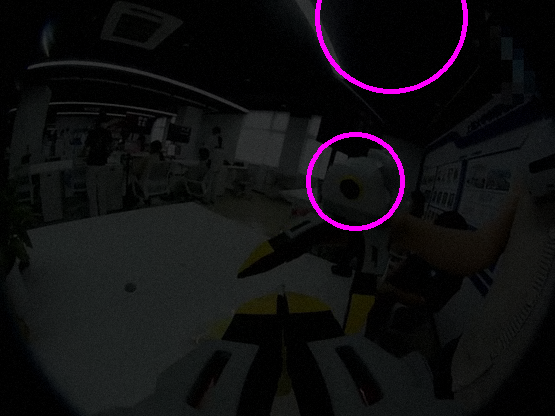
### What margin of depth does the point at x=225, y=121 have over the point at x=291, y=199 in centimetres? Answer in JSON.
{"value_cm": 340.0}

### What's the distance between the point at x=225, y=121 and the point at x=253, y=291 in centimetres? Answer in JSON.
{"value_cm": 639.0}

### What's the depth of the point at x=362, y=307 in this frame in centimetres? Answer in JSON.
{"value_cm": 12.2}

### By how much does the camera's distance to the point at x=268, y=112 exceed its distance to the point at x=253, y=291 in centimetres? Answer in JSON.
{"value_cm": 476.3}

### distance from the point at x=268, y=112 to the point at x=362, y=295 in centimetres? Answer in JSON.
{"value_cm": 603.7}

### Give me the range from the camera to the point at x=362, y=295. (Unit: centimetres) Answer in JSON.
{"value_cm": 13.2}

